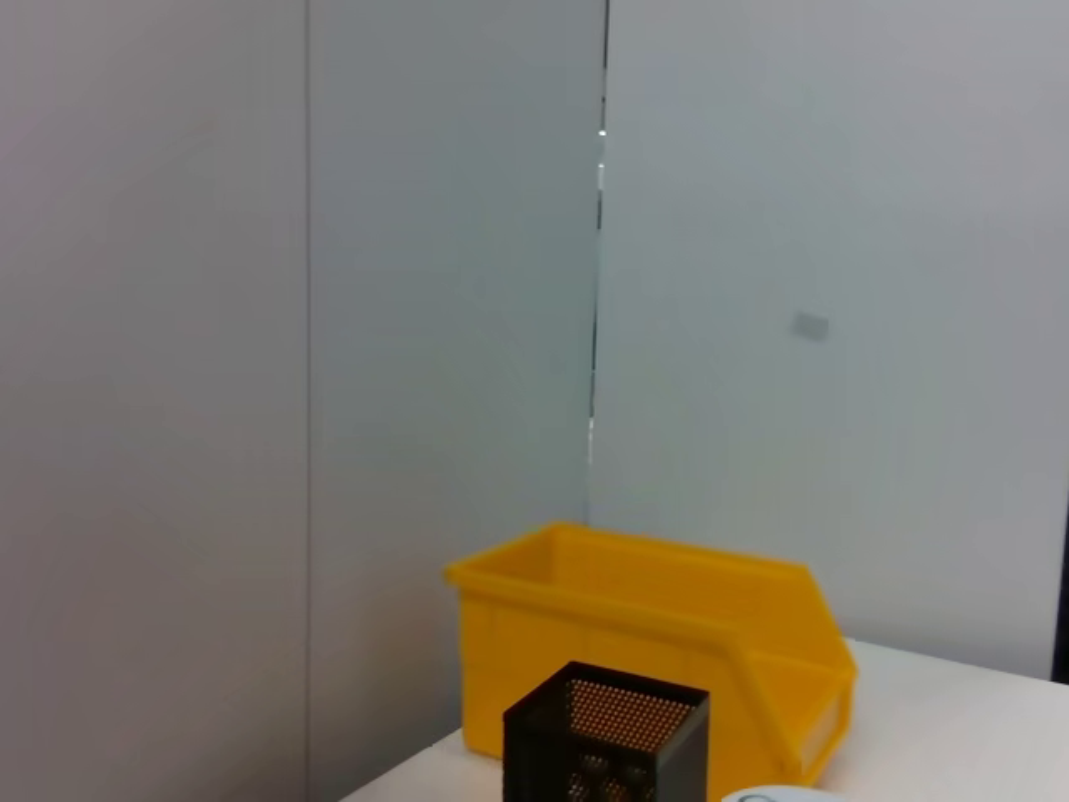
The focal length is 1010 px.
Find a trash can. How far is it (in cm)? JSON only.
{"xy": [670, 642], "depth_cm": 53.7}
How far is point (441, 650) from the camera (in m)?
0.739
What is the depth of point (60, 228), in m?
0.443
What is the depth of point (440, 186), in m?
0.685
